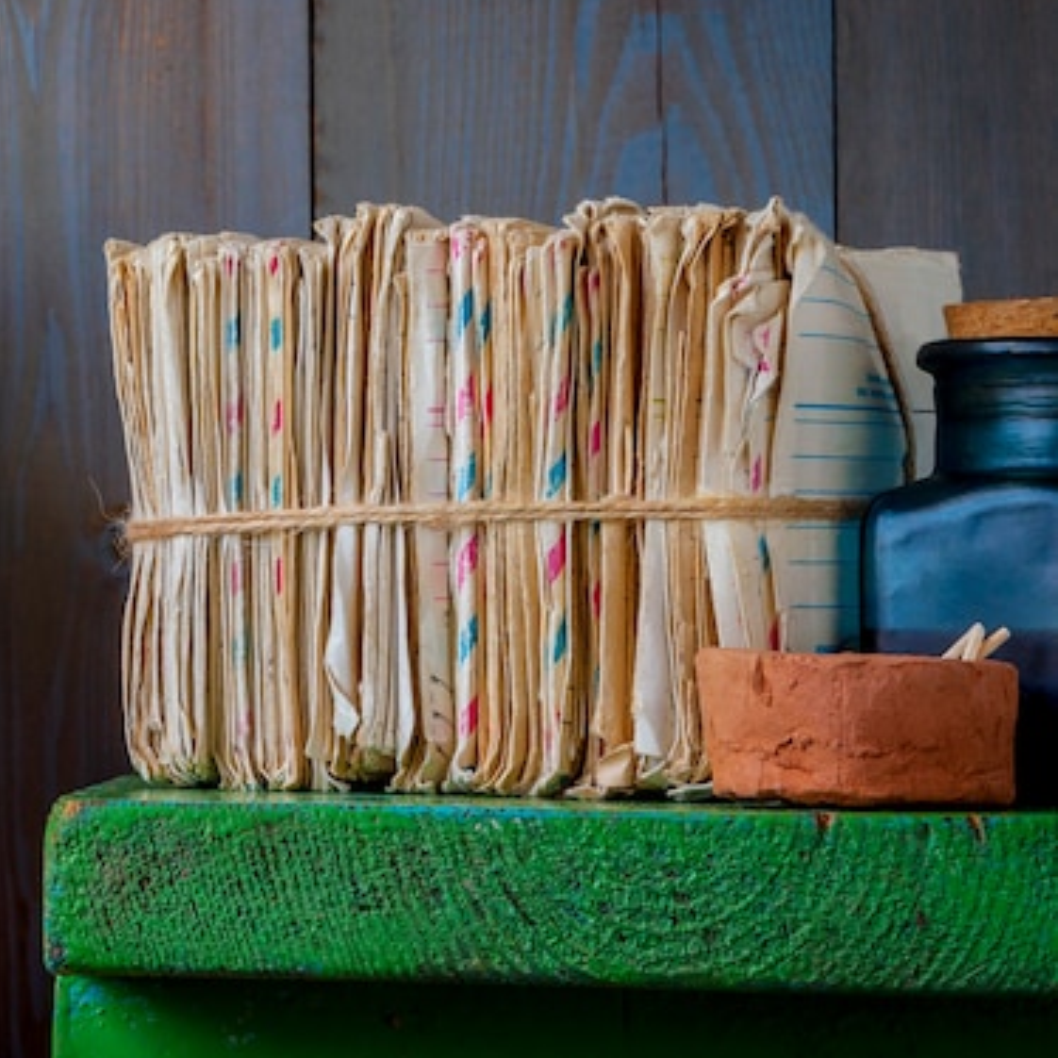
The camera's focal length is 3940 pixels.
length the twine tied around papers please 6.0 inches
